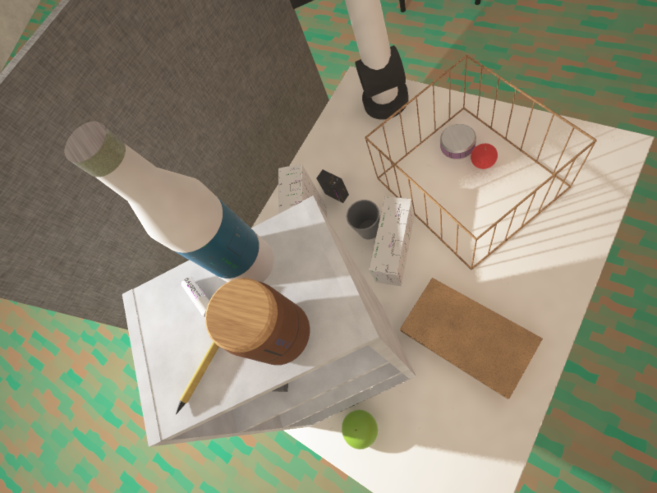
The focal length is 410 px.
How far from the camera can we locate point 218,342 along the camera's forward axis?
323 millimetres

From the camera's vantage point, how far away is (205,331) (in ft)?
1.445

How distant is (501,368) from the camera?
795 mm

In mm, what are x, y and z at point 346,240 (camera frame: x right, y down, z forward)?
(46, -15, 1016)

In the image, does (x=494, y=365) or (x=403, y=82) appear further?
(x=403, y=82)

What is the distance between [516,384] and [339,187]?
1.869 feet

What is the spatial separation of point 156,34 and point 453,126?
698 millimetres

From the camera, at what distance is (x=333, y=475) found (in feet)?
4.828

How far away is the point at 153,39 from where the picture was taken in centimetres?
82.3

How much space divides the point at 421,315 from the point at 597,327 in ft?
3.053

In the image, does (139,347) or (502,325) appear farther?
(502,325)

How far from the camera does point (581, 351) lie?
140.7 cm

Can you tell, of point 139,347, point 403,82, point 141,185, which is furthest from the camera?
point 403,82

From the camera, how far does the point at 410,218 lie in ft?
3.049

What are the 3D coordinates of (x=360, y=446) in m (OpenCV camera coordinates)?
(0.063, 0.387, 0.789)

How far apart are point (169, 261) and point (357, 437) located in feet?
2.173

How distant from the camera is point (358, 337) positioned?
39.5 centimetres

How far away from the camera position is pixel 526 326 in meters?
0.838

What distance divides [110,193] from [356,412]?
2.256 feet

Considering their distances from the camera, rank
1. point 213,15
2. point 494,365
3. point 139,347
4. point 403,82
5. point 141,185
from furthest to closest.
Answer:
point 403,82, point 213,15, point 494,365, point 139,347, point 141,185

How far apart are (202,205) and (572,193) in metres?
0.878

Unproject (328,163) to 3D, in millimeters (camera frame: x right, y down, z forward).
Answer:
(-1, -228, 1115)
